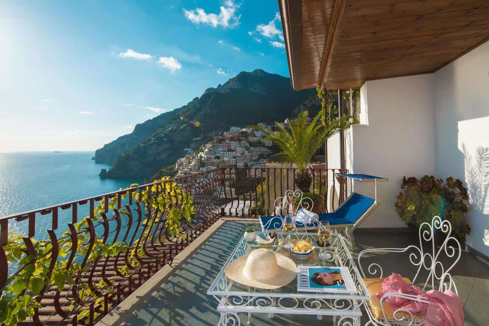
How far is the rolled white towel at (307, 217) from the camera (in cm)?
377.1
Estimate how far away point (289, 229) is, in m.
2.764
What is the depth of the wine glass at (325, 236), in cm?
242.2
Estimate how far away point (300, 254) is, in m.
2.162
